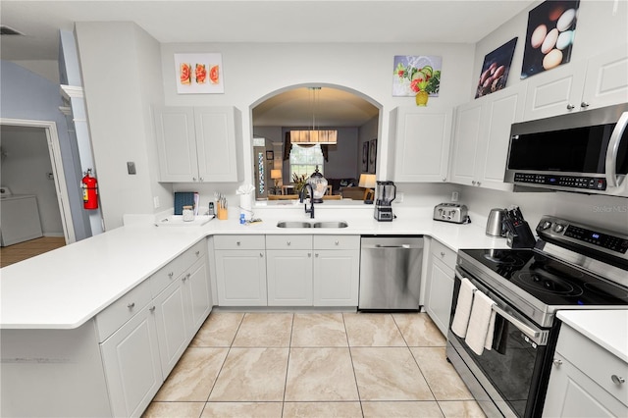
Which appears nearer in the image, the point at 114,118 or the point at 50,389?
the point at 50,389

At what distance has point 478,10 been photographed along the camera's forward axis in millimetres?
2115

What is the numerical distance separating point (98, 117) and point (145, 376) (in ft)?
7.52

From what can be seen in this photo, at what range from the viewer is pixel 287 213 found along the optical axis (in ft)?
10.0

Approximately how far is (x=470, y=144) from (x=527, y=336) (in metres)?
1.67

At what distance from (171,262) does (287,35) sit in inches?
91.6

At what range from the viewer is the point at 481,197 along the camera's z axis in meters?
2.65

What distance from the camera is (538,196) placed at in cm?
199

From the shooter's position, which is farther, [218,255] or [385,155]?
[385,155]

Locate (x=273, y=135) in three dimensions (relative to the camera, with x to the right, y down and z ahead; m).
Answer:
(-1.53, -2.75, 9.73)

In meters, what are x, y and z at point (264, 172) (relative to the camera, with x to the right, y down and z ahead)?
(-1.80, -1.33, 9.40)

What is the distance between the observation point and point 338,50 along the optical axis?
275 cm

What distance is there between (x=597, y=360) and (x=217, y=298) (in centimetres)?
260

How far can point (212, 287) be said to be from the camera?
2543 mm

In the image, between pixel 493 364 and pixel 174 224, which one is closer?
pixel 493 364

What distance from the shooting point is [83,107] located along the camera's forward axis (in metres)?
2.47

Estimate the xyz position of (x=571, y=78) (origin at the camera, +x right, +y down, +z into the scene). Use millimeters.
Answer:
(1429, -727, 1438)

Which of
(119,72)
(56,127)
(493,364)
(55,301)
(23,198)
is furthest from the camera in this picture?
(23,198)

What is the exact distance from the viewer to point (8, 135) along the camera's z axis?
4863 mm

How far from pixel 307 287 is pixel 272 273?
38cm

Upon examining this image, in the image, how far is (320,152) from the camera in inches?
399

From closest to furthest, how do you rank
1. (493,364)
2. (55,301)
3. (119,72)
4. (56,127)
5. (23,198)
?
(55,301)
(493,364)
(119,72)
(56,127)
(23,198)

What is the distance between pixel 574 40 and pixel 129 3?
3.26m
